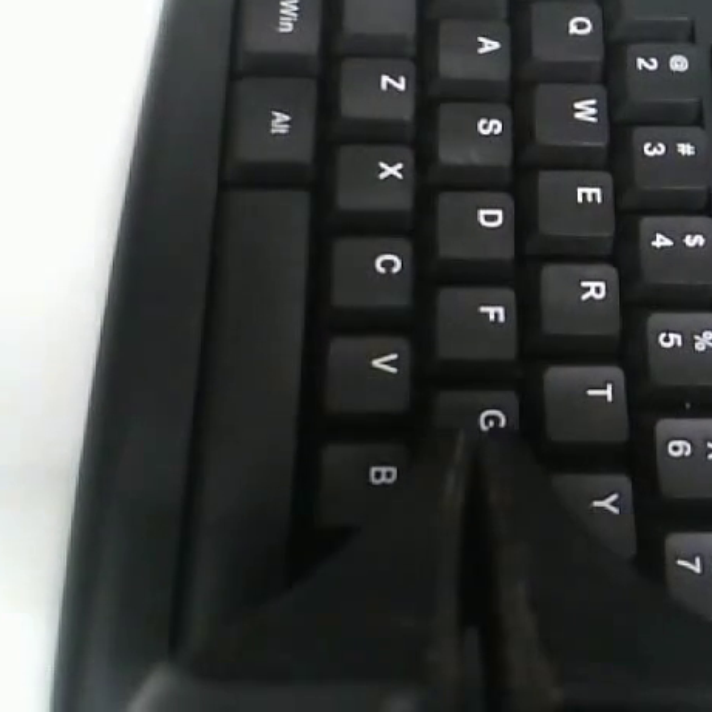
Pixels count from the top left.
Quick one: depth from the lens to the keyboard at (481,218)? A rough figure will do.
~142 millimeters
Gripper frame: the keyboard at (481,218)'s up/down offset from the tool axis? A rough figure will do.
40 millimeters up
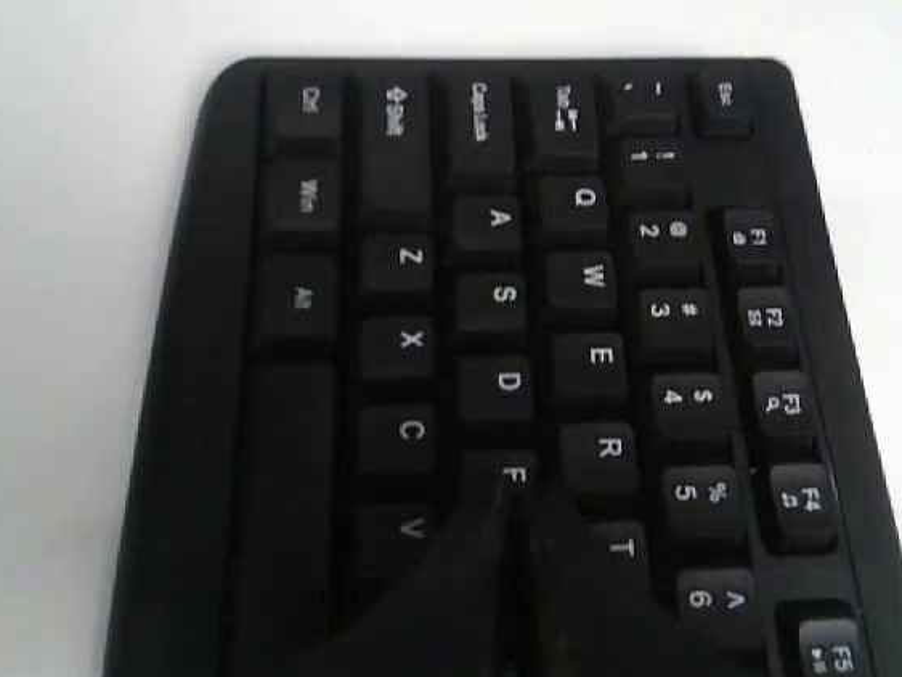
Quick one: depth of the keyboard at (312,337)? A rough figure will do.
~154 millimeters
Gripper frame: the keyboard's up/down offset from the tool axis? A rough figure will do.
22 millimeters up
